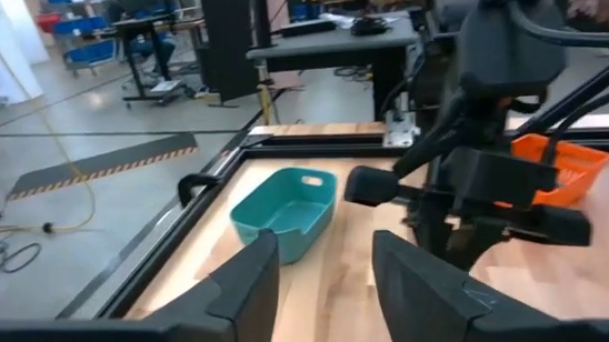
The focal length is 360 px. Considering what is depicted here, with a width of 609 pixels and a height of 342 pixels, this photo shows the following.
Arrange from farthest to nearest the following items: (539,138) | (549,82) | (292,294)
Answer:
1. (539,138)
2. (292,294)
3. (549,82)

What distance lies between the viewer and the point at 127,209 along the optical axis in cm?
237.4

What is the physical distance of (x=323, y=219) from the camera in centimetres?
49.0

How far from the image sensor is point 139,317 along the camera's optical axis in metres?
0.41

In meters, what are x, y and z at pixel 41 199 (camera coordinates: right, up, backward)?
(-2.016, -0.217, -2.675)

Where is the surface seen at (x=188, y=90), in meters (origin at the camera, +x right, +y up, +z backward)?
(-1.523, 1.053, -4.703)

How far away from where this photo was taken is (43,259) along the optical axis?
1984 millimetres

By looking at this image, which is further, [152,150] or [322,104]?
[322,104]

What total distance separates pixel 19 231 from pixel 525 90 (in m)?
2.92

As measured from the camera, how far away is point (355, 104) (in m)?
3.44

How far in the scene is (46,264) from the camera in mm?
1939

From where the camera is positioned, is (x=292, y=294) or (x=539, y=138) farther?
(x=539, y=138)

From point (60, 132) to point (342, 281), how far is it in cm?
465.4

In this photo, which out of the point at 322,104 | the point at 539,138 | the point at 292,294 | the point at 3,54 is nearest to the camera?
the point at 292,294

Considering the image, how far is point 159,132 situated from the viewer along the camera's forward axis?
366.1 cm

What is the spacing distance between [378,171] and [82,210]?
2706 millimetres

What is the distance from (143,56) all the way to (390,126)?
5.03m

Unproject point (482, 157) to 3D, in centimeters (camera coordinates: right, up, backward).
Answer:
(11.6, 0.9, -23.7)

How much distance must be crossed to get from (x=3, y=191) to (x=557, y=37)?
146.47 inches

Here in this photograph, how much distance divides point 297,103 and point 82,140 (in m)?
2.29

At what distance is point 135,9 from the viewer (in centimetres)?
438.8

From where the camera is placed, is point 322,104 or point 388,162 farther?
point 322,104

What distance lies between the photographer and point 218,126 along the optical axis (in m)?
3.62
